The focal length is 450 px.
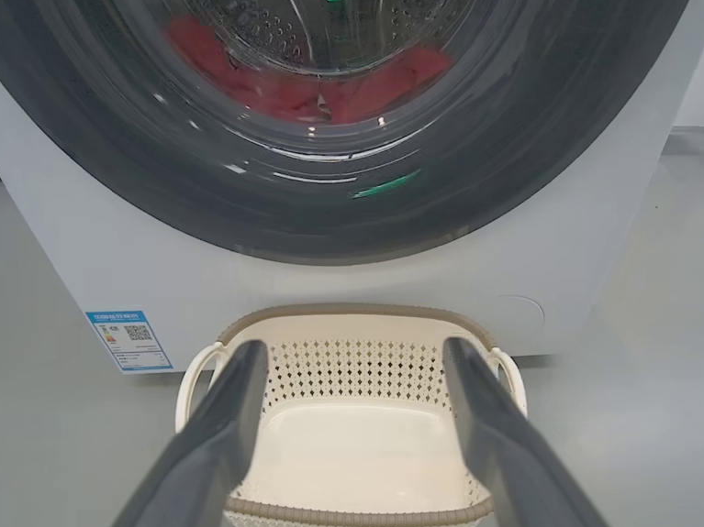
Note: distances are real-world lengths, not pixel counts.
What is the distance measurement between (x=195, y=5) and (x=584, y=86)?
28.4cm

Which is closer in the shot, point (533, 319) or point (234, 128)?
point (234, 128)

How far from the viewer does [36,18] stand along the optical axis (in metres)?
0.270

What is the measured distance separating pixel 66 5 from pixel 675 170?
3.444 ft

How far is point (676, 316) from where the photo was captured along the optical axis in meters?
0.616

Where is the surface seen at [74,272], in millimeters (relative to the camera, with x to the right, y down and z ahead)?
(-266, 9, 428)

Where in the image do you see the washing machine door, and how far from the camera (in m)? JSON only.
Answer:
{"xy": [128, 163], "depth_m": 0.319}

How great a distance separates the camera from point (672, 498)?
0.431 meters

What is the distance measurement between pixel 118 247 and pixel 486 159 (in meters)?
0.326

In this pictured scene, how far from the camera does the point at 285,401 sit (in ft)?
1.634

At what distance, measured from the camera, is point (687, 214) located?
797 mm

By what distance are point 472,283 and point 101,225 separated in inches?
13.67

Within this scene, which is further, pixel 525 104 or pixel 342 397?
pixel 342 397

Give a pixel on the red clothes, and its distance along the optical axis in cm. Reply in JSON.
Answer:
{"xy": [274, 93], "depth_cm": 36.3}

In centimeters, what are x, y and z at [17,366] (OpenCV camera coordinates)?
(-42.8, 13.2, 56.3)

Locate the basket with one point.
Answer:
(355, 513)

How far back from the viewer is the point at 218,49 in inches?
13.83

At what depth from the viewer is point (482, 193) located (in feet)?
1.132

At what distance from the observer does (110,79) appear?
0.299 metres

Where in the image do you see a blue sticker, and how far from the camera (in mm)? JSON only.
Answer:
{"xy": [129, 339], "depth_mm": 492}

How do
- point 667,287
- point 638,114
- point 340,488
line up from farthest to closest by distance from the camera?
1. point 667,287
2. point 340,488
3. point 638,114
